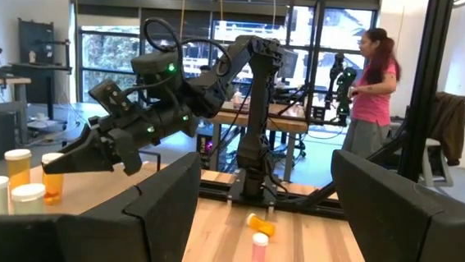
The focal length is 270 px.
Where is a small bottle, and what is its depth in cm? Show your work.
Position in the image: (261, 225)
Endpoints: (247, 217), (274, 232)
Apparent size = √((274 - 247)² + (232 - 217)²) = 31 px
Real size ≈ 6.7 cm
Distance = focal length × real size / apparent size = 270 × 6.7 / 31 = 58.4 cm
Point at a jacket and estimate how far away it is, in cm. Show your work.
Position in the image: (450, 106)
Endpoints: (442, 152), (453, 95)
Apparent size = √((453 - 442)² + (152 - 95)²) = 58 px
Real size ≈ 48.5 cm
Distance = focal length × real size / apparent size = 270 × 48.5 / 58 = 225.8 cm
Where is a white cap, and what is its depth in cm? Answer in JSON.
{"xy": [28, 192], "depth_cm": 25.8}
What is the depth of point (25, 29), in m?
3.54
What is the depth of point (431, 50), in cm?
56.7
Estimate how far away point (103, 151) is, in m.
0.35
